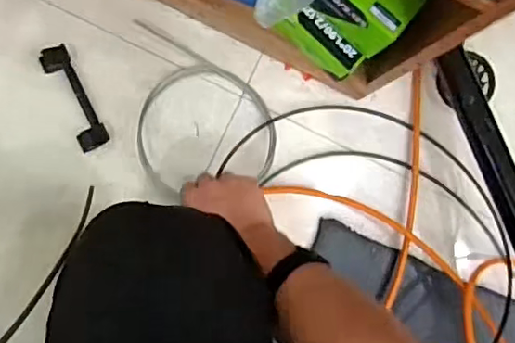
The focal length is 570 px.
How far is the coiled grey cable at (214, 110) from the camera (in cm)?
70.1
